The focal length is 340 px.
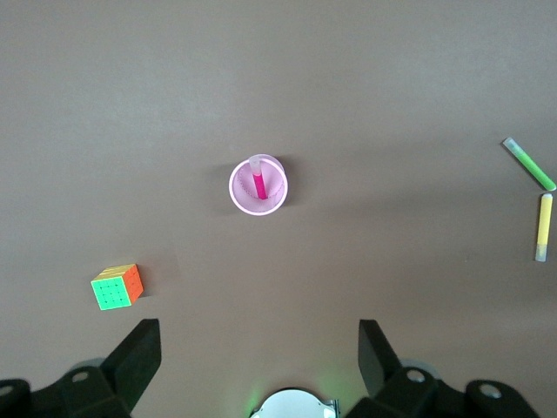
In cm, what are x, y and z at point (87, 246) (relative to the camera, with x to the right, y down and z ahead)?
(-37.6, 6.5, 65.0)

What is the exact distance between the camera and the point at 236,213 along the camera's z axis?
2.073ft

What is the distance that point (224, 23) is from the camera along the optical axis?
0.549 m

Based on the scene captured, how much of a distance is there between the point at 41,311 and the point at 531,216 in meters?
0.984

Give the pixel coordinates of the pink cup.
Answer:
(275, 196)

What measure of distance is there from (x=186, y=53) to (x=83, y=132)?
23.3 centimetres

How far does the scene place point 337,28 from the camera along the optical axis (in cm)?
55.0

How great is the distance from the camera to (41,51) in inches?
22.15

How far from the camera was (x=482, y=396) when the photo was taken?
9.3 cm

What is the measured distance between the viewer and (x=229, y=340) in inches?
27.59

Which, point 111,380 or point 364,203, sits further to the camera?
point 364,203

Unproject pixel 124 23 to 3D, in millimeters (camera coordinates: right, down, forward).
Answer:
(-259, -311, 551)

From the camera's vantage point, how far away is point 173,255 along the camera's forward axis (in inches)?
25.74

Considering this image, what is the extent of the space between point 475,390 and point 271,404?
2.405ft

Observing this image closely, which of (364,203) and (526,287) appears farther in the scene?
(526,287)

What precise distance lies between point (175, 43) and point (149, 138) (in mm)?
167

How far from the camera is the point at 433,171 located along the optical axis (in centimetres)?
60.8

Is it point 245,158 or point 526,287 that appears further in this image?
point 526,287
